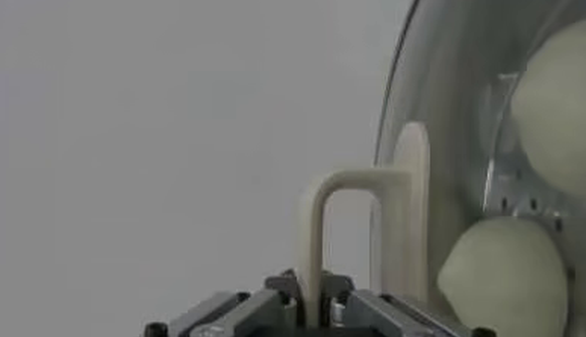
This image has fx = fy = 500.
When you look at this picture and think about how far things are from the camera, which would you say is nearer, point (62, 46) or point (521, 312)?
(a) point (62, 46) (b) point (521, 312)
(b) point (521, 312)
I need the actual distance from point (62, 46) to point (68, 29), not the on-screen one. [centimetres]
1.7 centimetres
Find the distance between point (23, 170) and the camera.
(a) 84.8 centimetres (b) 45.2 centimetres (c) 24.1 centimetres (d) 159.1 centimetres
(b) 45.2 centimetres
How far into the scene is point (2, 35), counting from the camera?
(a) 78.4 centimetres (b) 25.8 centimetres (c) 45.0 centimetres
(c) 45.0 centimetres
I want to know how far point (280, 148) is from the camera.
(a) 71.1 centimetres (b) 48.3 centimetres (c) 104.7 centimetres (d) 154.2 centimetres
(b) 48.3 centimetres
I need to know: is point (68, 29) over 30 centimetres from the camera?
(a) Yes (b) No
(a) Yes
